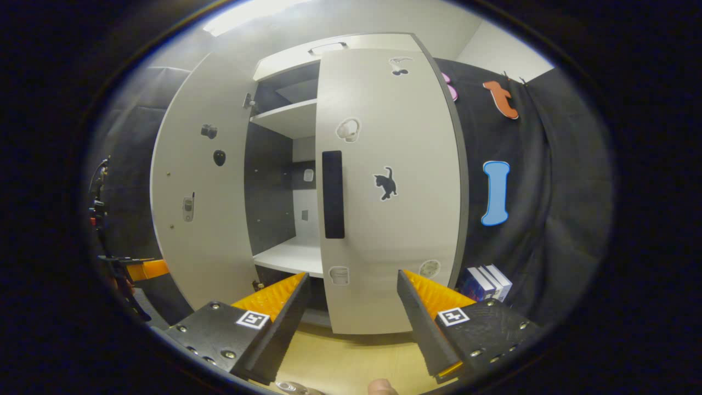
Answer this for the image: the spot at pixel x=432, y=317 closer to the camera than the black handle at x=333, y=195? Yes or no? Yes
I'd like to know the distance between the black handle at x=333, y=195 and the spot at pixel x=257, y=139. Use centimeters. Close to 36.4 cm.
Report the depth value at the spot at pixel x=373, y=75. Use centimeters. The camera is 24.8 cm from the spot at pixel x=373, y=75.
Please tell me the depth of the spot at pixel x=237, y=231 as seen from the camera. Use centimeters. 36.7 cm from the camera.
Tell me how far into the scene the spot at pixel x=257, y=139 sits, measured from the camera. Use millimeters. Close to 441 mm.
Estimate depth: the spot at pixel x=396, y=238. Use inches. The depth is 10.6 in.
